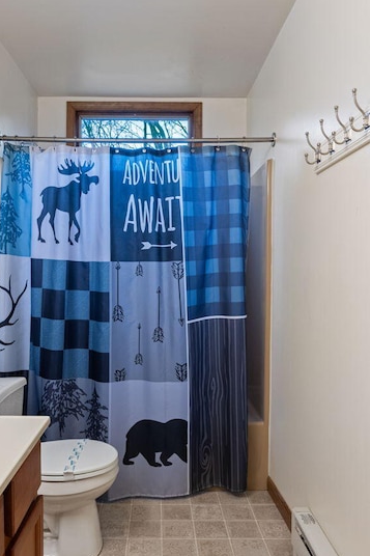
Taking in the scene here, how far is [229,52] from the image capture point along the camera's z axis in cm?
260

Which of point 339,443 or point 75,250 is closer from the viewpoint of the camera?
point 339,443

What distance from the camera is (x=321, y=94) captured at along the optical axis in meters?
1.81

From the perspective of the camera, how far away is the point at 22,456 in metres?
1.05

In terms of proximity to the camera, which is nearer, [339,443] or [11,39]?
[339,443]

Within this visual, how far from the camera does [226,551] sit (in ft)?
6.70

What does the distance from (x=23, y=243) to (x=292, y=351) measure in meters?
1.42

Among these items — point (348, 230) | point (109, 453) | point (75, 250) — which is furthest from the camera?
point (75, 250)

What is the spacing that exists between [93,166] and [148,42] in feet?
2.28

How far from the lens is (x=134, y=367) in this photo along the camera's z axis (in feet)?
8.11

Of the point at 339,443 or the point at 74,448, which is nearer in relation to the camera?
the point at 339,443

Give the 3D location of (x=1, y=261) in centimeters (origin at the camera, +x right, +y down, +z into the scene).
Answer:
(-92, -8, 236)

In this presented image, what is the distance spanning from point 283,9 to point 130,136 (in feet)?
4.43

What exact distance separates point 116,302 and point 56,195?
2.06 ft

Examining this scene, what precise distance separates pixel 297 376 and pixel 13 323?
4.60 feet

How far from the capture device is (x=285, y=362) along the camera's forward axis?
2.31 m

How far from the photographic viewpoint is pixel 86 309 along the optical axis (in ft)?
8.04

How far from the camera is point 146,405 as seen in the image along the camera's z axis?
8.13ft

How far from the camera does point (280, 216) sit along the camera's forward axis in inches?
96.2

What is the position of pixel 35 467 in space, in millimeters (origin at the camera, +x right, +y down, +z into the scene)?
(-395, 500, 1251)

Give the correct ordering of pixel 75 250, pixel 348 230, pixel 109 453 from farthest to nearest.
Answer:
pixel 75 250, pixel 109 453, pixel 348 230

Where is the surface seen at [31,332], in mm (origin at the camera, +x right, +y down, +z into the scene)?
(-787, 279, 2424)

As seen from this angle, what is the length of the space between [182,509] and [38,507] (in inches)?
50.9
